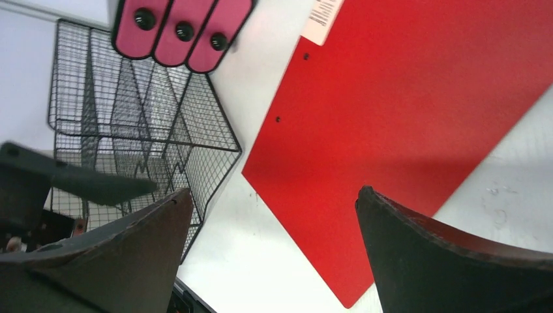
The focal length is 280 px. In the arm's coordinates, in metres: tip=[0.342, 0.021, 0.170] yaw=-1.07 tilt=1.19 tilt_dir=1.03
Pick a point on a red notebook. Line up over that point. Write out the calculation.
Red notebook: pixel (402, 99)
Going straight down, the gripper lands at: (412, 184)
Gap right in the image ≈ -0.005 m
Gap up in the image ≈ 0.074 m
Image right, in the arm's axes = (cos(yaw), sin(yaw)) = (cos(-1.07), sin(-1.07)) = (0.480, -0.877)
Image up, in the arm's axes = (-sin(yaw), cos(yaw)) = (0.877, 0.480)
Move = gap right × image right + gap up × image up = -0.005 × (0.480, -0.877) + 0.074 × (0.877, 0.480) = (0.062, 0.040) m
Goal = tip + move = (0.342, 0.021) + (0.062, 0.040) = (0.404, 0.061) m
Distance to move = √(0.062² + 0.040²) = 0.074 m
Lined up before moving (within 0.02 m)? 0.074 ≥ 0.02, so no
